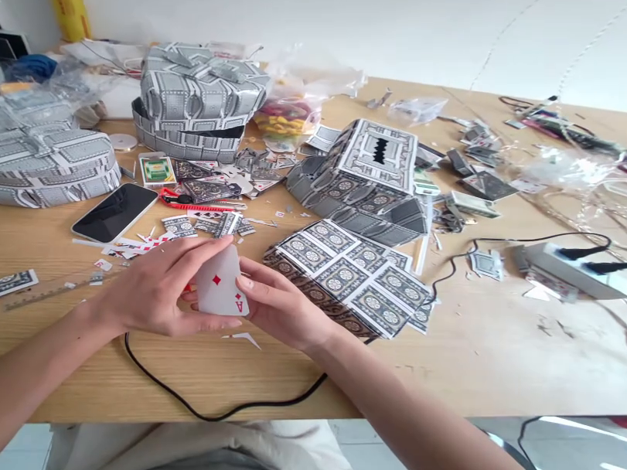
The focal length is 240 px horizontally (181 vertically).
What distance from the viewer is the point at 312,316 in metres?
0.255

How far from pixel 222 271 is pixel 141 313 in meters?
0.094

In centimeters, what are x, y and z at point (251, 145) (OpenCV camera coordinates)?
(-13.3, -28.3, 55.7)

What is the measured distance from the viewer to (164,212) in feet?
1.139

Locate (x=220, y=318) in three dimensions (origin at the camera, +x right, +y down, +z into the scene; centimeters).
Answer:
(-8.4, 10.7, 22.7)

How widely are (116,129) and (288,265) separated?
1.734 ft

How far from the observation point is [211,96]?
1.042 feet

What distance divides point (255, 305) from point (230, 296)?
2.11 inches

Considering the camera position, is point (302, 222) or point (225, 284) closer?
point (225, 284)

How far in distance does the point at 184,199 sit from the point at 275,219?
17.1 cm

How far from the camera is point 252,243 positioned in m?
0.398

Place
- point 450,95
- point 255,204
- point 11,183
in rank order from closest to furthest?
point 11,183, point 255,204, point 450,95

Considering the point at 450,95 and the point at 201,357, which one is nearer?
the point at 201,357

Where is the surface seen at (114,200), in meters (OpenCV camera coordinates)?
(-0.349, -0.082, 0.349)

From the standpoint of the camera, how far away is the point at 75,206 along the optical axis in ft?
0.916

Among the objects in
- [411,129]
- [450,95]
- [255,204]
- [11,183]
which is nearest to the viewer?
[11,183]

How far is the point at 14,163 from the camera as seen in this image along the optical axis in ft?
0.575

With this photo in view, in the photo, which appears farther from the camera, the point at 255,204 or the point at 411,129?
the point at 411,129

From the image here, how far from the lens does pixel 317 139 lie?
2.129ft

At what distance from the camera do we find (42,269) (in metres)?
0.219

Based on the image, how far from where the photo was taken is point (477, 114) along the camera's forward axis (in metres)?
1.160

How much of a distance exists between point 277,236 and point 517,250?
49.5cm

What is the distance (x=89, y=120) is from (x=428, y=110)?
942 millimetres
